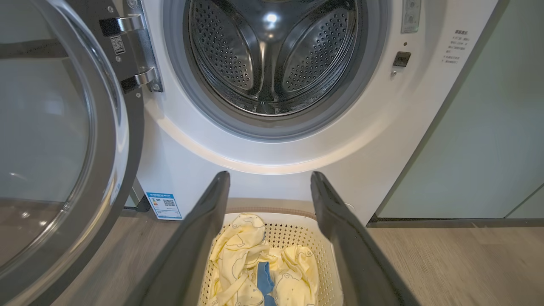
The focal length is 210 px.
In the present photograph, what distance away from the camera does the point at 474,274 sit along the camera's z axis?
1.724ft

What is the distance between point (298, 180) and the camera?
0.466 metres

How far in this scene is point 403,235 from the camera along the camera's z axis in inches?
24.04

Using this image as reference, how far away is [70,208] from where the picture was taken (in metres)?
0.231

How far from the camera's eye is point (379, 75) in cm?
33.2

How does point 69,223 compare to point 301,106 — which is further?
point 301,106

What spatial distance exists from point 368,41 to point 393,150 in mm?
217

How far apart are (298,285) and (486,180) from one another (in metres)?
0.501

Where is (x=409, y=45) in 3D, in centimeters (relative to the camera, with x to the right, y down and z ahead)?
(20.4, -15.3, 30.2)

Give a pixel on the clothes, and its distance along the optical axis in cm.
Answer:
(237,254), 42.8 cm

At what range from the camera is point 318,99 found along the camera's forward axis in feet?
1.263

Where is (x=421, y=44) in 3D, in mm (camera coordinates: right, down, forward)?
(221, -154, 299)

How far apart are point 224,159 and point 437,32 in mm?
412

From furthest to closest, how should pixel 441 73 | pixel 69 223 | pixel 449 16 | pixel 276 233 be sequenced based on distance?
pixel 276 233 > pixel 441 73 > pixel 449 16 > pixel 69 223

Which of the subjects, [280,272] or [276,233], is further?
[276,233]

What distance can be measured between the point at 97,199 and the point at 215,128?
221 mm

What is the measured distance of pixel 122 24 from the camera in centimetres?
25.5

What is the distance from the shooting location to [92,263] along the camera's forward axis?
0.505 m
